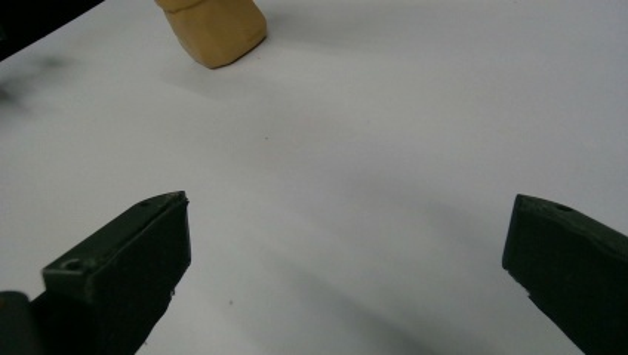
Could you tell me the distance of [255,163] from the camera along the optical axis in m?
0.21

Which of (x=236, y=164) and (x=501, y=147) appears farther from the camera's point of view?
(x=236, y=164)

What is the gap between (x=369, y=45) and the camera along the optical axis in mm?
262

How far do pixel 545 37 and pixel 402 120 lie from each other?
11.5 centimetres

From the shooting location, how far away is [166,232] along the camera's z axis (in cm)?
7.7

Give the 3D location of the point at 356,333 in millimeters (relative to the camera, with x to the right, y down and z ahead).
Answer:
(18, 64, 132)

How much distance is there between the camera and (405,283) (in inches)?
5.47

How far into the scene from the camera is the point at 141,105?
300 mm

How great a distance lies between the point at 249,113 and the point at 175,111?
3.01 inches

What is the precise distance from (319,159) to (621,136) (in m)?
0.15

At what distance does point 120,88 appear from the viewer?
0.34m

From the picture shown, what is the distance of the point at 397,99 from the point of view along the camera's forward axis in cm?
21.2

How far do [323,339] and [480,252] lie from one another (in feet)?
0.25

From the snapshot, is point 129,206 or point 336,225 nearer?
point 336,225

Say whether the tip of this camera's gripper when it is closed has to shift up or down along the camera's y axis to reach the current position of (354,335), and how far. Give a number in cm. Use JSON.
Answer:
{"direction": "down", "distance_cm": 5.8}

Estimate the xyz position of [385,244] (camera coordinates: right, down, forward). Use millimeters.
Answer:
(34, 32, 153)

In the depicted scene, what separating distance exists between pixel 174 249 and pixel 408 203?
117 mm

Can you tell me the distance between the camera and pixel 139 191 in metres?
0.23

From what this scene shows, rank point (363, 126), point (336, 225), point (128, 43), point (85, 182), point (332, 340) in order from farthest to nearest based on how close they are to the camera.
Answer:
1. point (128, 43)
2. point (85, 182)
3. point (363, 126)
4. point (336, 225)
5. point (332, 340)

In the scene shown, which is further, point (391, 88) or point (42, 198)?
point (42, 198)

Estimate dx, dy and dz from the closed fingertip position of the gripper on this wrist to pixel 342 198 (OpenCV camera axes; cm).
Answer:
(0.7, 0.5, 6.3)

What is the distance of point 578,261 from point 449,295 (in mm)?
72

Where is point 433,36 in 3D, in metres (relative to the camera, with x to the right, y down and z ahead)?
(0.092, -0.109, 0.247)

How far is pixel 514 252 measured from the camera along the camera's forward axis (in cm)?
8.3

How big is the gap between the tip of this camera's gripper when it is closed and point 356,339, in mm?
63

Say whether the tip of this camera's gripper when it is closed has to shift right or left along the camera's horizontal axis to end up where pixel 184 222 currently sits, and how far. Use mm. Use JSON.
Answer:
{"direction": "left", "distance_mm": 43}

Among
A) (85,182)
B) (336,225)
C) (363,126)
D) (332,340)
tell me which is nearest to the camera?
(332,340)
